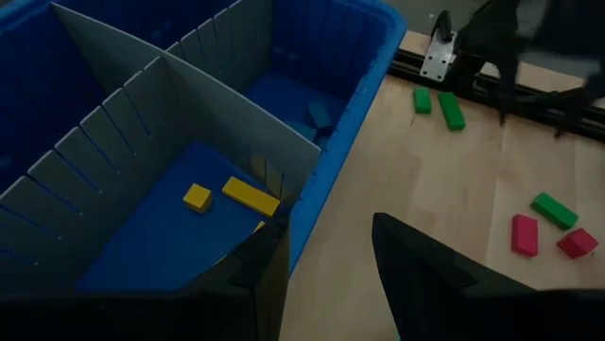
> How deep is the yellow block at (250, 197) relative to the fingertips, in the gripper's pointing direction (centimetres)?
34 cm
> to reach the yellow block at (250, 197) do the jaws go right? Write 1 for yes and 0 for no.
0
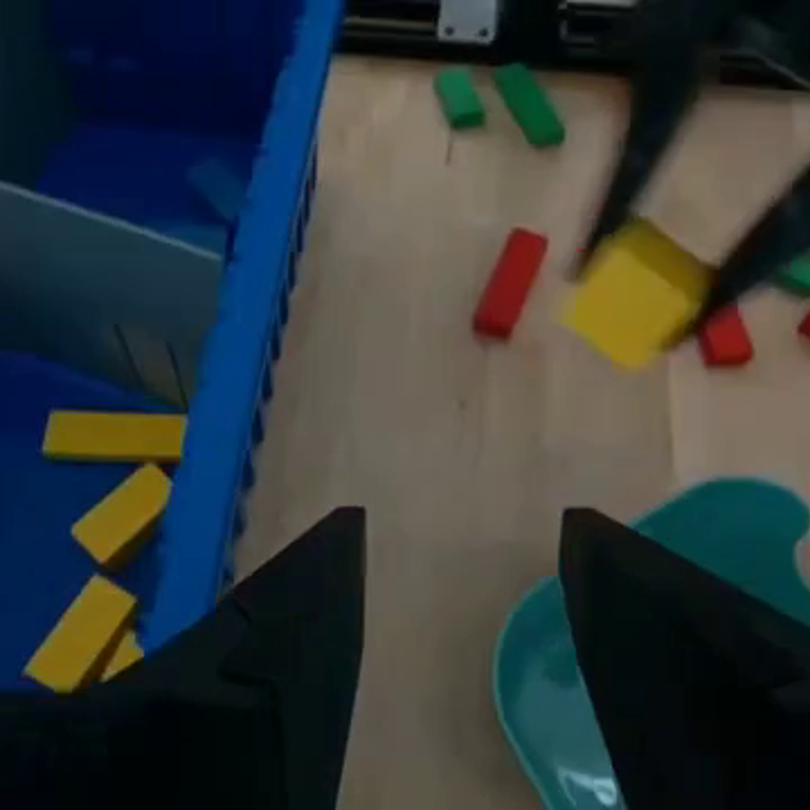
> How deep is the grey divider at (97, 273) relative to the fingertips, in the gripper's pointing direction (centimetres)?
27 cm
> to reach the grey divider at (97, 273) do the jaws go right? Write 1 for yes and 0 for no.
0
